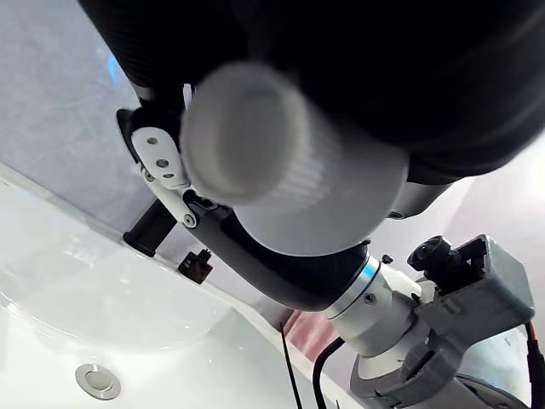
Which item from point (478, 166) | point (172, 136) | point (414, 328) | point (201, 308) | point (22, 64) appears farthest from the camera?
point (201, 308)

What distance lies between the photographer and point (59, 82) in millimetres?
334

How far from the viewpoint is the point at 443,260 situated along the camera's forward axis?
0.12 meters

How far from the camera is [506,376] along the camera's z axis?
0.13 m

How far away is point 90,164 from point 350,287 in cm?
42.9

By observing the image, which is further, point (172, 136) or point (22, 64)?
point (22, 64)

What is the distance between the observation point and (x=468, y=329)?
0.396ft

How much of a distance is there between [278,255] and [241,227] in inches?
0.92

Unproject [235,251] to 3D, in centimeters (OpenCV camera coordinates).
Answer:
(-2.3, 2.0, 13.4)

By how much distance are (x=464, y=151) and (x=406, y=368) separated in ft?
0.35

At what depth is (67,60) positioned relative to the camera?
1.081ft

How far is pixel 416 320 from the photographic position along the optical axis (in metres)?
0.13

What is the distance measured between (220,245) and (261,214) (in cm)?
6.7

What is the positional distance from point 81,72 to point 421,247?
44.9cm

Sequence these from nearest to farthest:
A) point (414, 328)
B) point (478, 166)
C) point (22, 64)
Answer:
point (478, 166)
point (414, 328)
point (22, 64)

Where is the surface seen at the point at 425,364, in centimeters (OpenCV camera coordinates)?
(6.6, 6.8, 11.6)

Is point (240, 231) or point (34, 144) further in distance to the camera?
point (34, 144)

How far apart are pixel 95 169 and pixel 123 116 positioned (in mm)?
375

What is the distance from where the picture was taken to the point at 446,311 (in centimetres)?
12.0

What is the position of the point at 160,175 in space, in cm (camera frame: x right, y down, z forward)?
(-5.1, -1.6, 11.1)

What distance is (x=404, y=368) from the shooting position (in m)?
0.12

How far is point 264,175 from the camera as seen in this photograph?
0.06 meters
